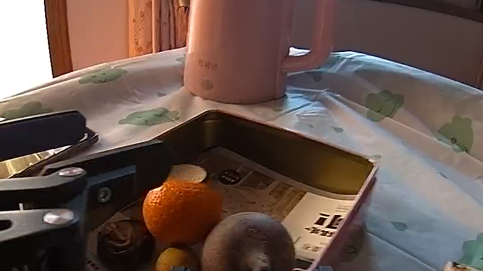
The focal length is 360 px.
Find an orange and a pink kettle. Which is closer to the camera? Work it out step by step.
Orange: pixel (179, 211), depth ≈ 19.3 cm
Pink kettle: pixel (243, 2), depth ≈ 36.9 cm
Depths: 19.3 < 36.9
Closer to the camera: orange
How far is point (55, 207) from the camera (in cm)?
8.6
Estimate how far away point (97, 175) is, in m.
0.108
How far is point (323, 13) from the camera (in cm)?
37.3
